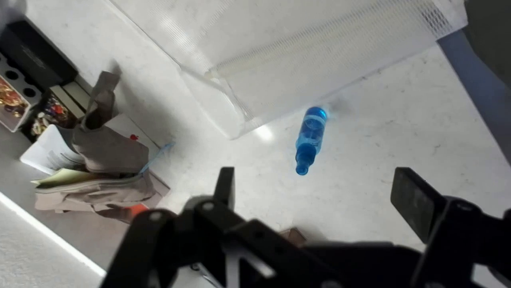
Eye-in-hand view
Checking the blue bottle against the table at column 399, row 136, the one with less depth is the blue bottle.
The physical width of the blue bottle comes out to 1.2 inches.
